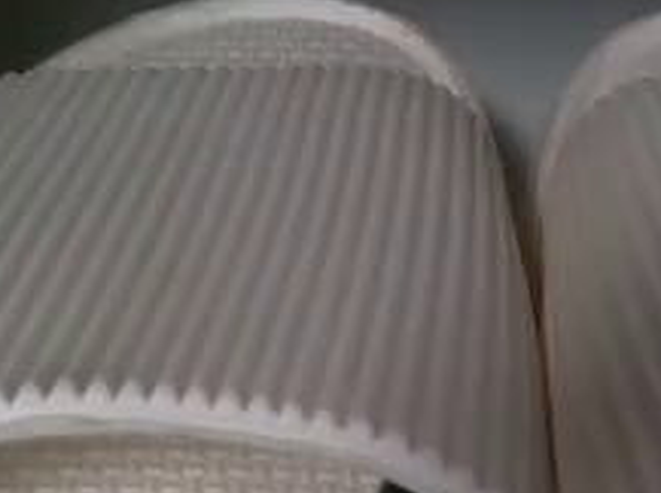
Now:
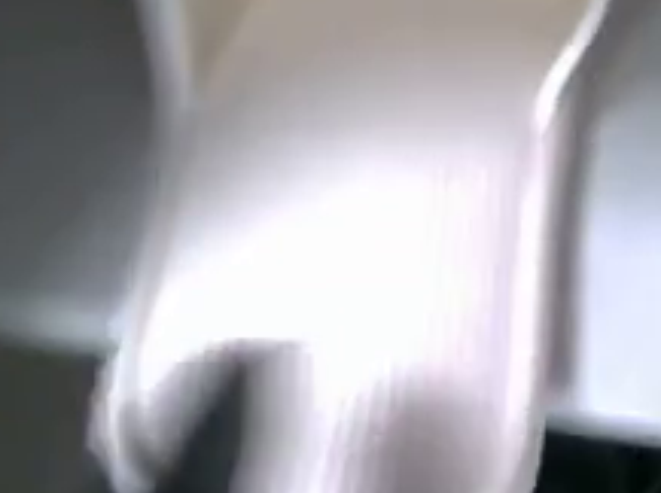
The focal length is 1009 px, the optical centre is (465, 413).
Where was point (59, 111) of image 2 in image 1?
out of view
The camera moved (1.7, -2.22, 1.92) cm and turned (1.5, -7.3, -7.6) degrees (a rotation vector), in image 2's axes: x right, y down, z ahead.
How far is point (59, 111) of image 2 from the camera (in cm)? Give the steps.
Same point in image 1: out of view, so can't triangulate
Estimated depth ~ 21.7 cm
